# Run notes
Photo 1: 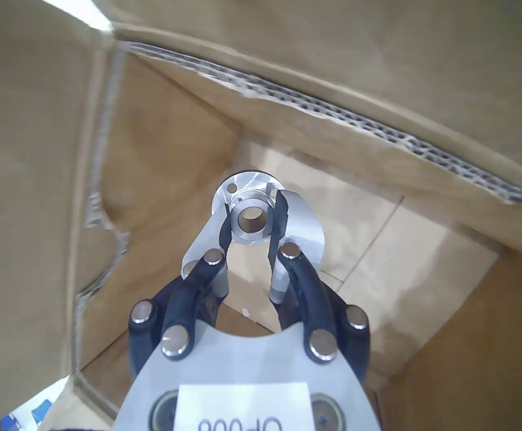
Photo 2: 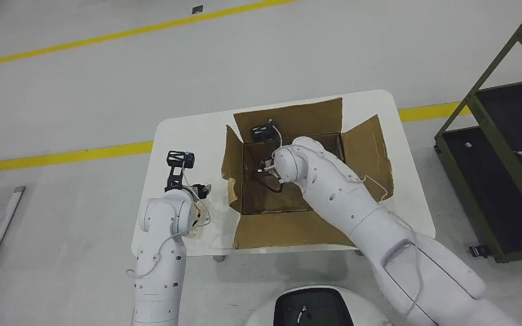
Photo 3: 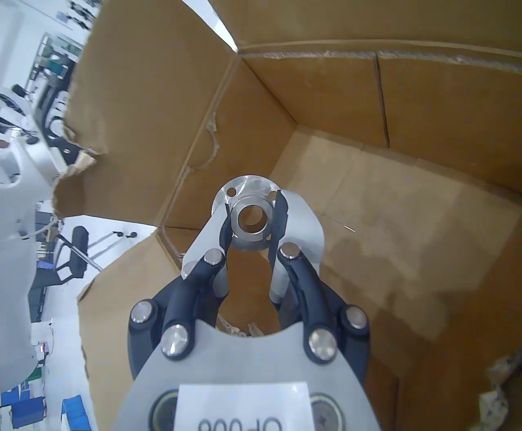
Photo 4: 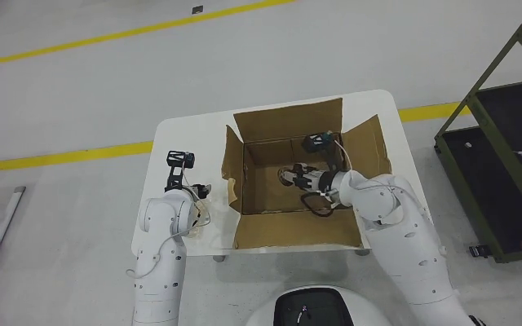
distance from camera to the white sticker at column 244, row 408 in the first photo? around 4.9 centimeters
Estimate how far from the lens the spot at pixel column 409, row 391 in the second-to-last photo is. around 16.6 centimeters
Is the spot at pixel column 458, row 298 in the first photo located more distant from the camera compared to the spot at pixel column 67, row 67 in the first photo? yes
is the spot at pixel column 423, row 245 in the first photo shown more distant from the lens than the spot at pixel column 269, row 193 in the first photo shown yes
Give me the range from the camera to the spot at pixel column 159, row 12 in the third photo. around 15.5 centimeters
